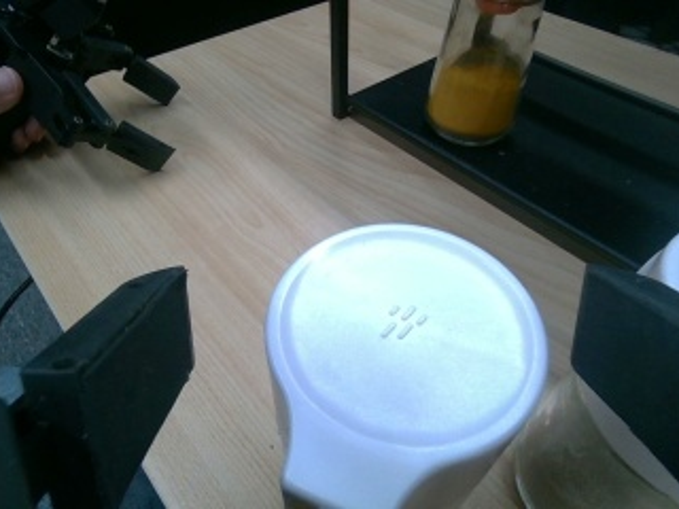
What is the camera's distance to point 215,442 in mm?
206

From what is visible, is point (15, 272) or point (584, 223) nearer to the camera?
point (584, 223)

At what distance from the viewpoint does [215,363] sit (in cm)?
23.3

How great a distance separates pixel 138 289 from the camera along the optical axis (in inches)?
3.26

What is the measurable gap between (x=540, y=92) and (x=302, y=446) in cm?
40.0

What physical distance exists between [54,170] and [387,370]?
1.117 ft

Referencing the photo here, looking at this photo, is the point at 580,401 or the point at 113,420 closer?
the point at 113,420

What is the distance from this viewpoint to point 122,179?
0.33 m

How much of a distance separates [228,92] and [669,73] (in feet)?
1.40

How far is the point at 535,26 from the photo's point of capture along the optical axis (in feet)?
0.94

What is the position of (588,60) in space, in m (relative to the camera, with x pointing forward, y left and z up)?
(0.468, -0.254, 0.197)

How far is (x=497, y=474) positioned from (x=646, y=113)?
0.33 m

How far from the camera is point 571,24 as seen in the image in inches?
20.89

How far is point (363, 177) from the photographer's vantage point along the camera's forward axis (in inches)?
13.18

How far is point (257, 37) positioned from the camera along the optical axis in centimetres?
49.0

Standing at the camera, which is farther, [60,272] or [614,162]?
[614,162]

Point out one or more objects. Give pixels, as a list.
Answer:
- white-lidded clear jar (406, 350)

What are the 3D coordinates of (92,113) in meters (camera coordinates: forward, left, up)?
(0.295, 0.160, 0.091)
